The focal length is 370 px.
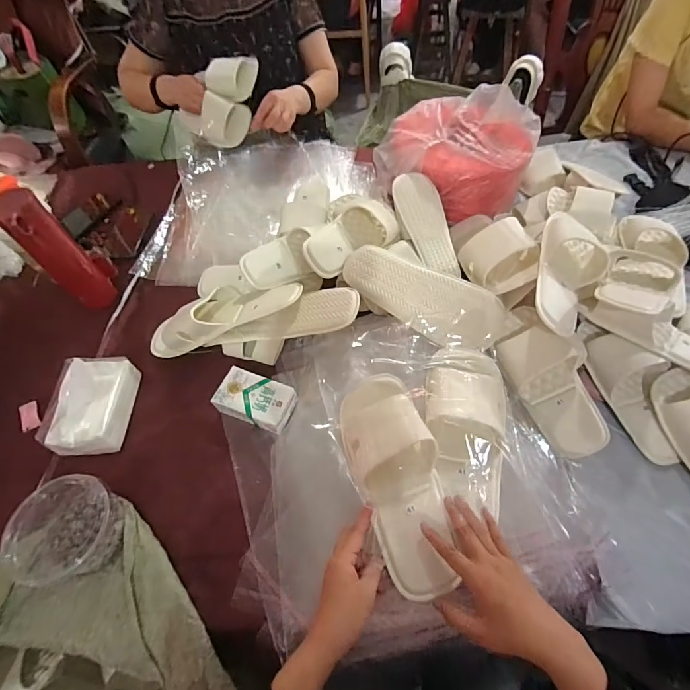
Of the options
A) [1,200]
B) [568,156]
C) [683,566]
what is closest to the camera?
[683,566]

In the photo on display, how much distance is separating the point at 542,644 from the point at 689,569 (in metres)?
0.247

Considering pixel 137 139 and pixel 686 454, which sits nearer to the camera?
pixel 686 454

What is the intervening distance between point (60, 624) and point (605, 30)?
170.5 centimetres

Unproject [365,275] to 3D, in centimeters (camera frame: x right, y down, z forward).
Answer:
(3.7, -11.4, 61.8)

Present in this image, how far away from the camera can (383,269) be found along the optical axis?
2.019ft

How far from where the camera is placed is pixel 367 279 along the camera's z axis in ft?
2.027

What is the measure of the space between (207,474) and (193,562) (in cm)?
10.9

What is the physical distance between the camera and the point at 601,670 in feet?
1.035

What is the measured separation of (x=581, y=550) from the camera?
1.387 ft

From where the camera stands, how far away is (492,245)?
60.4 cm

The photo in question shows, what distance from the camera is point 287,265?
2.189ft

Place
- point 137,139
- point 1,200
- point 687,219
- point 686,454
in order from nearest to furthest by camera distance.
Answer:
point 686,454, point 1,200, point 687,219, point 137,139

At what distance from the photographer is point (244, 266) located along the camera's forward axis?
2.093ft

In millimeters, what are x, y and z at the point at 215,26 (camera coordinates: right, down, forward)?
(-293, -730, 887)

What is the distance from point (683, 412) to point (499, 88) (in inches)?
25.43

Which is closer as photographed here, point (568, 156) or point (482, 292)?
point (482, 292)

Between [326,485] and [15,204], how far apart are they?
1.931 ft

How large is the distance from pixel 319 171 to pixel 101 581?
0.824 metres

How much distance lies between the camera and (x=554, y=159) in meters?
0.779

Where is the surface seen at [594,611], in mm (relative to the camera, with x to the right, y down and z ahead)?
(295, 314, 417)

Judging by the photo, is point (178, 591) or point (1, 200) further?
point (1, 200)

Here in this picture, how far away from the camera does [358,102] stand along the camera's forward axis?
2156mm
